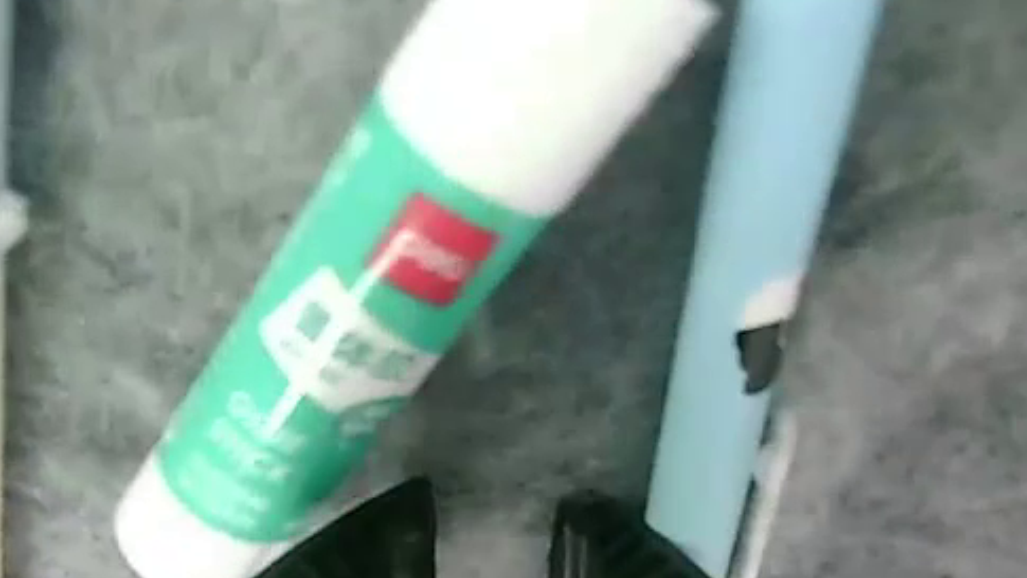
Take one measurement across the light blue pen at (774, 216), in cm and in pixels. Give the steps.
Real size ≈ 1.1 cm
Endpoints: (702, 201), (818, 226)
Size in the image = √((818 − 702)² + (226 − 201)²) = 119 px
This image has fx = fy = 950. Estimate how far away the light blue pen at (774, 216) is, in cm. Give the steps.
Depth = focal length × real size ÷ size in the image = 950 × 1.1 ÷ 119 = 8.8 cm
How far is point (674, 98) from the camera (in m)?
0.090
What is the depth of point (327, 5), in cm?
8.8
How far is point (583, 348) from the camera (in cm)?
10.5
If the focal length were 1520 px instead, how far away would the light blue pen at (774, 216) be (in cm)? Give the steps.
Depth = focal length × real size ÷ size in the image = 1520 × 1.1 ÷ 119 = 14.1 cm
